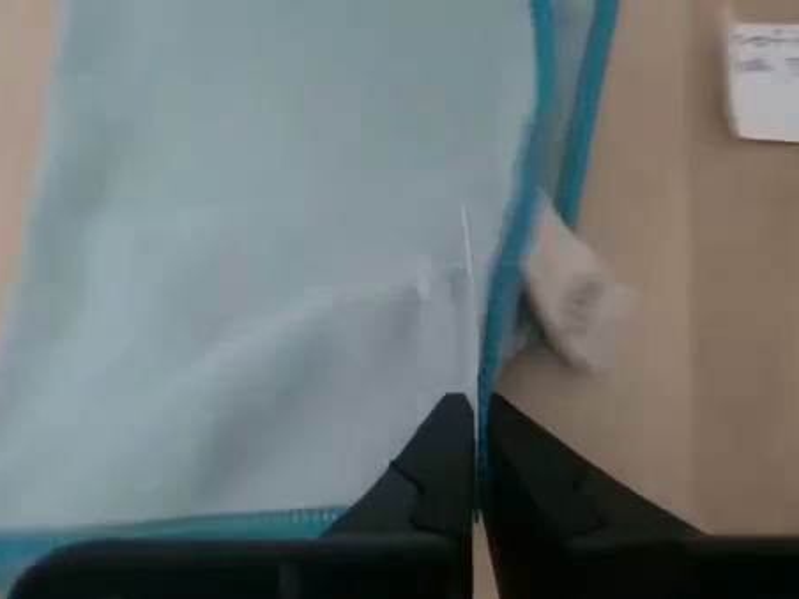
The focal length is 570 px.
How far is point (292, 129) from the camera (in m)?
0.179
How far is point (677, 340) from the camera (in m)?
0.140
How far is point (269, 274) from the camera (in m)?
0.167
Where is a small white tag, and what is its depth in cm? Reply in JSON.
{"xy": [570, 303], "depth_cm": 14.5}
